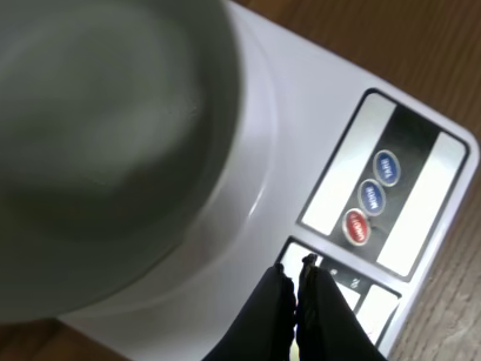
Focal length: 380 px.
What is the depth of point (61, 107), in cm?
14.9
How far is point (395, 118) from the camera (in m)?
0.170
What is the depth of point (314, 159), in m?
0.164
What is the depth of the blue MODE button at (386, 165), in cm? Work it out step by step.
Actual size ≈ 1.6 cm
Opposite edges: (386, 149), (386, 186)
Size in the image = 186 - 149 = 37 px
Depth = focal length · actual size / size in the image = 380 · 1.6 / 37 = 16.4 cm
